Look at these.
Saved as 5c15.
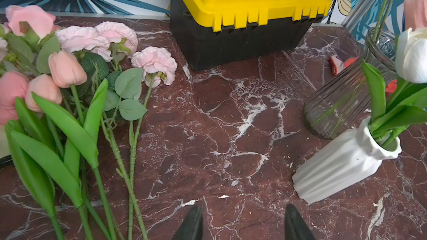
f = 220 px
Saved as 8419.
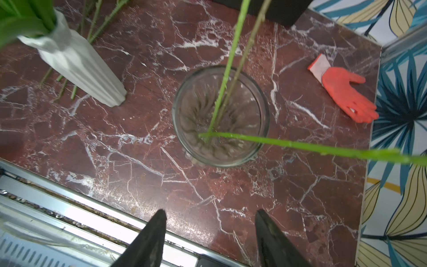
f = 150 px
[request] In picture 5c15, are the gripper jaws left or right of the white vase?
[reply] Left.
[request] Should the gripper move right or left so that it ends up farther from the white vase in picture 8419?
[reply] Right.
